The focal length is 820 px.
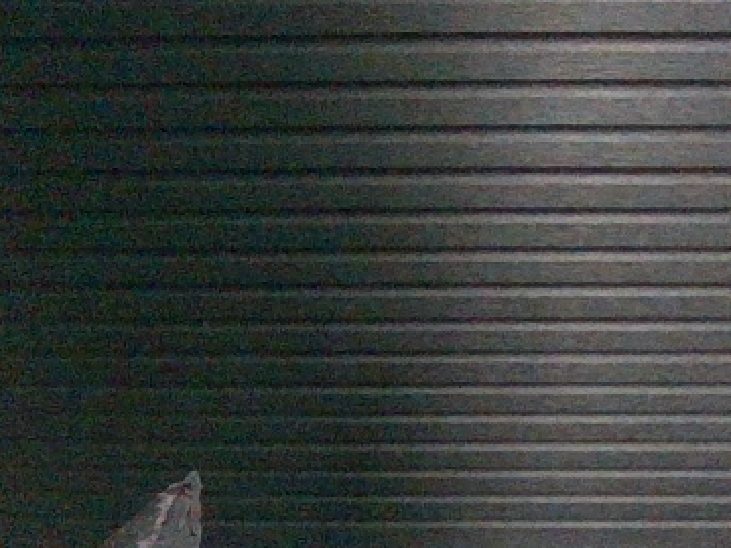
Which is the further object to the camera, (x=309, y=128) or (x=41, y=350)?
(x=41, y=350)

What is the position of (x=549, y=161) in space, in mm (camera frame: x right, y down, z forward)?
(94, -57, 413)

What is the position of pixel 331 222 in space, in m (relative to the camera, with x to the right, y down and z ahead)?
(-0.017, -0.027, 0.436)

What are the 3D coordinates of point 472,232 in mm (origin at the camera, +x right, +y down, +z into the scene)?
(57, -22, 433)

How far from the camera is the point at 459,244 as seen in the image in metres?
0.438

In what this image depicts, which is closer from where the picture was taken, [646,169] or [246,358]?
[646,169]

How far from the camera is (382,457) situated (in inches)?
20.09

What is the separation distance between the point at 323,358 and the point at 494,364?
0.324ft

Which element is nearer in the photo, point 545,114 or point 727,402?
point 545,114

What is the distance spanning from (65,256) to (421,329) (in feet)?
0.646

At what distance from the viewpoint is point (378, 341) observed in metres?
0.466

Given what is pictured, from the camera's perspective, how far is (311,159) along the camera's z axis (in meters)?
0.423

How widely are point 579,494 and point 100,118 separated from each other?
355 millimetres

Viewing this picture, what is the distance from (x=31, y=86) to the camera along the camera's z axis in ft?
1.396

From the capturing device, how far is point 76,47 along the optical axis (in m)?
0.416

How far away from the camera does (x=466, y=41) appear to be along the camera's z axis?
0.397m

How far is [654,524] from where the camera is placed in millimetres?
511

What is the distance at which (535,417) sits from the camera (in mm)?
485

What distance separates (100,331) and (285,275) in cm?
11.6

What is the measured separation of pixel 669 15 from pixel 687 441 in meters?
0.254

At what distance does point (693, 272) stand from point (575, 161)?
0.306 feet
